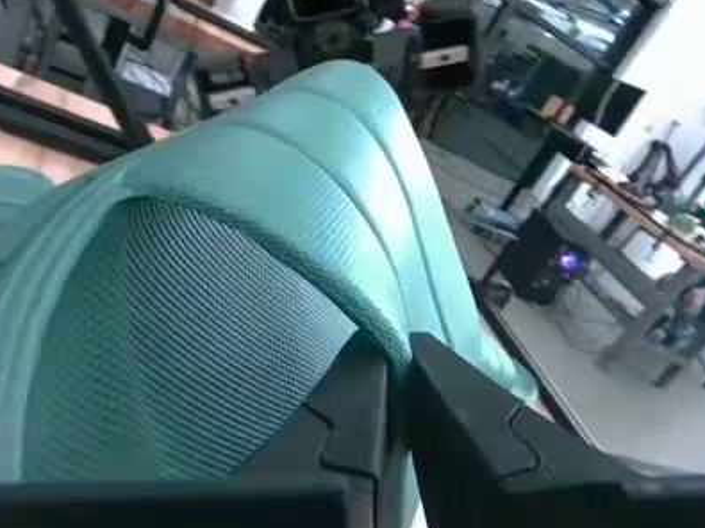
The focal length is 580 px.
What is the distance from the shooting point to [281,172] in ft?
0.332

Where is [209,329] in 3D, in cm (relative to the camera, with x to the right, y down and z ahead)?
(-3.2, 1.5, 13.1)

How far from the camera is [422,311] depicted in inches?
4.55

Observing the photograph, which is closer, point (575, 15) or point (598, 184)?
point (598, 184)

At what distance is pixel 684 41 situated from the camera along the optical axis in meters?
4.829

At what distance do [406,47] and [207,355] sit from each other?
0.261 m

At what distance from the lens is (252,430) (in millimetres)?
131

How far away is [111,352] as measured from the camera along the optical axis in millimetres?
117

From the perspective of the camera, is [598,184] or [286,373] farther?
[598,184]

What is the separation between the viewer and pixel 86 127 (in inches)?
26.42

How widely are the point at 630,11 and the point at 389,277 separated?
5.931 m

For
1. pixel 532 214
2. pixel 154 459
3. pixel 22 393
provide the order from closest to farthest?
pixel 22 393 < pixel 154 459 < pixel 532 214

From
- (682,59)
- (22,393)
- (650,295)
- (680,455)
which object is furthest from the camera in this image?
(682,59)

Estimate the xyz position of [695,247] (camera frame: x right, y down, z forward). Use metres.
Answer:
(1.988, -0.099, 3.356)

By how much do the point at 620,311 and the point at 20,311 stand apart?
3.987 m

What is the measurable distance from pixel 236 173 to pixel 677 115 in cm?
547.0

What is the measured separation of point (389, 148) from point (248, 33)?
179.1 cm

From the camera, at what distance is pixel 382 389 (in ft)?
0.271

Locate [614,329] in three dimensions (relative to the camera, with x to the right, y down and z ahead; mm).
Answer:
(1705, 422, 3780)

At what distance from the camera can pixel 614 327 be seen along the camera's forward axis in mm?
3789

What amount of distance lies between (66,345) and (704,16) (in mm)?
5859

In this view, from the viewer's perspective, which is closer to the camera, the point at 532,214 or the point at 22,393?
the point at 22,393

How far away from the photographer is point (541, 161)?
15.117 feet
